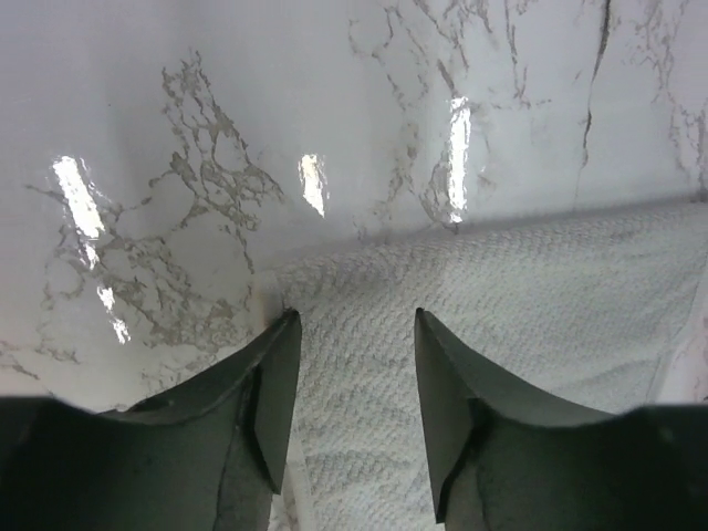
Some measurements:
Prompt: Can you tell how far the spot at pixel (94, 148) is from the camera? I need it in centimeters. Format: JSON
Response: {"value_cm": 12}

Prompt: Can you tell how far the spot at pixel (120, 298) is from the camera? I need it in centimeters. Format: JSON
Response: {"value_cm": 13}

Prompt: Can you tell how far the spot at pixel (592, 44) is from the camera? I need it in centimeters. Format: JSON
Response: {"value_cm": 17}

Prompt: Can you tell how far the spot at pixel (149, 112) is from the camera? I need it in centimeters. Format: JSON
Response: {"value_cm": 12}

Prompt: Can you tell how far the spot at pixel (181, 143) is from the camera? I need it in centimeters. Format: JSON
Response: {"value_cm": 12}

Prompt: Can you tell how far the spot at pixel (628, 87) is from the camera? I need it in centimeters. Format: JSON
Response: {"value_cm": 18}

